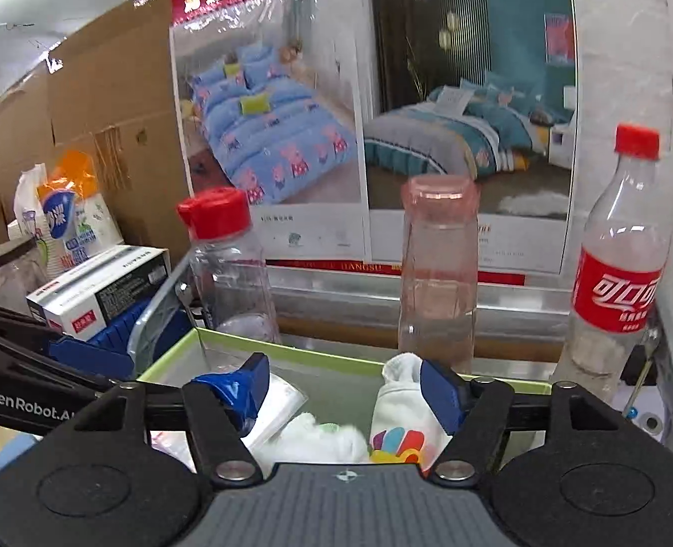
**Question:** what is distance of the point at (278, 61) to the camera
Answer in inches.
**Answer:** 12.4 inches

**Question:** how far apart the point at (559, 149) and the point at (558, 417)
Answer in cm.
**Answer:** 29.5 centimetres

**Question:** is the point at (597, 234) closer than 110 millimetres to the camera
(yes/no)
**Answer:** no

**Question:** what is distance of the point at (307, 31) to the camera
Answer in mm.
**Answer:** 293 millimetres

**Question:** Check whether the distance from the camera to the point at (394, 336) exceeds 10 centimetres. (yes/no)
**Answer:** yes

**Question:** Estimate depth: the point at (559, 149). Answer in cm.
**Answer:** 27.7 centimetres

